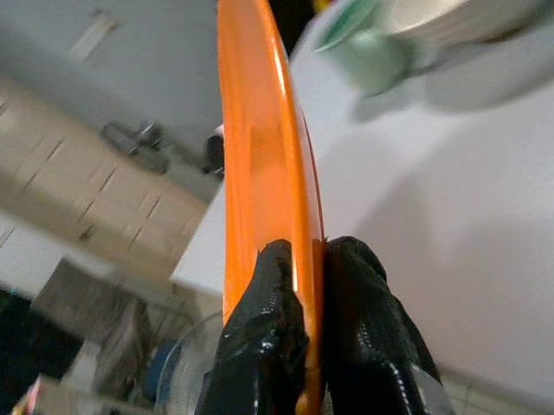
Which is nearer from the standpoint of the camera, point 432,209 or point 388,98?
point 432,209

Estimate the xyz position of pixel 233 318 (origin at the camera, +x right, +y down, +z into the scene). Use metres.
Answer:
(-0.008, 0.022, 0.067)

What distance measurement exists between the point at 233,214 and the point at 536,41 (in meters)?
0.265

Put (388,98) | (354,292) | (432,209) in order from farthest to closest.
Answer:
(388,98)
(432,209)
(354,292)

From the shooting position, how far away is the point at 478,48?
12.31 inches

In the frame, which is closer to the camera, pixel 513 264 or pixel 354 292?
pixel 354 292

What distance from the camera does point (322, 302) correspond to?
0.070m

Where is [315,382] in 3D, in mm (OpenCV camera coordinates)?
(7, 32, 63)

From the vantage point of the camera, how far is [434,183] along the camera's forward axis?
27.6 centimetres

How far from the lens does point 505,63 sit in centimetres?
28.1

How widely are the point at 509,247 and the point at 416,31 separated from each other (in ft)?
0.657

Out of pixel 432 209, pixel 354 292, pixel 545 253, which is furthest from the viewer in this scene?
pixel 432 209

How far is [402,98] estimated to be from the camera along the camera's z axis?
1.210 feet

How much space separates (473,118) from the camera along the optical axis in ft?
0.922

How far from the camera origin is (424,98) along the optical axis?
341 mm

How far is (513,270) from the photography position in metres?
0.196

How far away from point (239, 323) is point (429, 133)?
298 mm

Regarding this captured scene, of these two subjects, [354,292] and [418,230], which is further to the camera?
[418,230]

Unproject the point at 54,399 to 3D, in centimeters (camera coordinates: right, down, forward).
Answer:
(-59.1, 52.1, 93.2)

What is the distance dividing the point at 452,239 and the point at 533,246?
49 mm

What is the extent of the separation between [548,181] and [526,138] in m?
0.041

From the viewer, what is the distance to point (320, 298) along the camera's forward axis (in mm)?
70

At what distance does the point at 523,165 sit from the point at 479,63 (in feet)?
0.413
